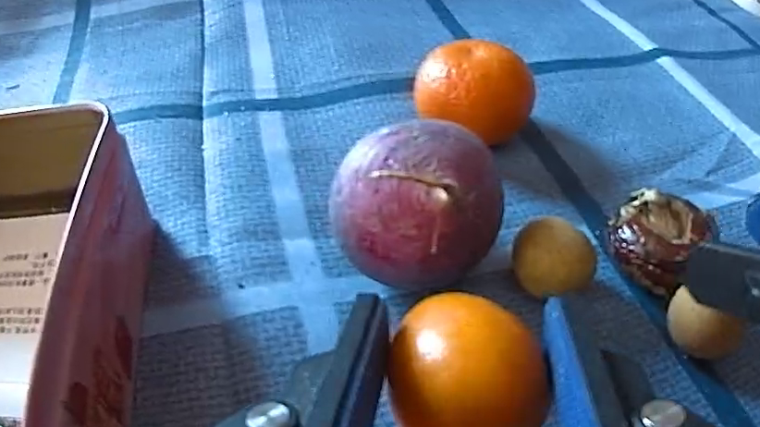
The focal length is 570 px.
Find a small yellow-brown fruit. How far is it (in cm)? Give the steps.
Pixel: (553, 258)
Edge pixels: (511, 267), (592, 245)
Size in the image = √((592 - 511)² + (267 - 245)²) = 84 px
Physical size ≈ 2.6 cm
Distance from the camera = focal length · physical size / size in the image = 570 · 2.6 / 84 = 17.6 cm
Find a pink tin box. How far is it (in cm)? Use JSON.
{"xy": [89, 274], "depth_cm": 11.7}
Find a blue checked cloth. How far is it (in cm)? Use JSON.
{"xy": [297, 16], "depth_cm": 28.4}
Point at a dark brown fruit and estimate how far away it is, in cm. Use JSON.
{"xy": [657, 237], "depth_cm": 17.5}
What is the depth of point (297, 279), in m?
0.167
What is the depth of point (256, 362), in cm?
14.4
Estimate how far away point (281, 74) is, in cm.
25.5
